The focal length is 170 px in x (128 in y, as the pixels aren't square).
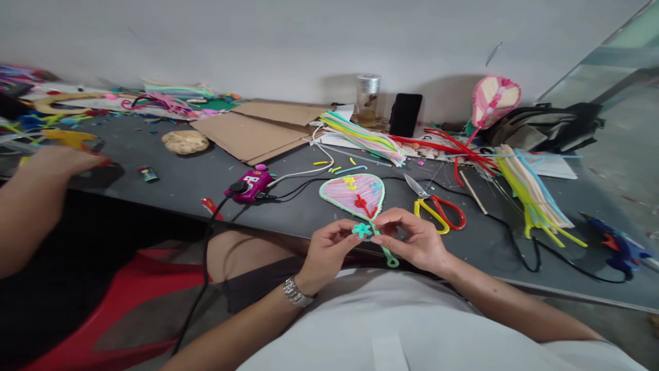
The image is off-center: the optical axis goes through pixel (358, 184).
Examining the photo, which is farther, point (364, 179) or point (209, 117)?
point (209, 117)

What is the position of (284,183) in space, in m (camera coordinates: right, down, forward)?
(-0.184, -0.002, 0.418)

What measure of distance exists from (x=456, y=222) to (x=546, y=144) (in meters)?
0.469

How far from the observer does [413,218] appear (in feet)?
0.741

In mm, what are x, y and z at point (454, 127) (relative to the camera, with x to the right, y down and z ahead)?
(312, -245, 548)

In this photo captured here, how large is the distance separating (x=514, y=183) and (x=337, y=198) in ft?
1.444

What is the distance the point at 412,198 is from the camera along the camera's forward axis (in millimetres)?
401

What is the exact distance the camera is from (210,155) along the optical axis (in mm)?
492

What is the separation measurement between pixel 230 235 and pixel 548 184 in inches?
31.67

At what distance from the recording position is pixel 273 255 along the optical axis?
0.369m

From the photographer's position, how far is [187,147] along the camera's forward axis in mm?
468

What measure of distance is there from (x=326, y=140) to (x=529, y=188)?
1.829 ft

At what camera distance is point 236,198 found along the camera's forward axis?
0.365 meters

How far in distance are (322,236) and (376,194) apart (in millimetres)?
185

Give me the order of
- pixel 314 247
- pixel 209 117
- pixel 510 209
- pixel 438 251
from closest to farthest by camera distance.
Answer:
pixel 438 251, pixel 314 247, pixel 510 209, pixel 209 117

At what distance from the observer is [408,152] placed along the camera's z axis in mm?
507

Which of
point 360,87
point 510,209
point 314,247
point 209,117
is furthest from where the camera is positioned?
point 209,117

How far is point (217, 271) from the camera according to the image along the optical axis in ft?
1.105

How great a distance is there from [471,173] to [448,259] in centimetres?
36.2

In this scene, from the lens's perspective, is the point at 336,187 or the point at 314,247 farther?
the point at 336,187

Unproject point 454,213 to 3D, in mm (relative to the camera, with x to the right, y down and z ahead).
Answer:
(212, 84, 373)

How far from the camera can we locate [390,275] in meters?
0.299
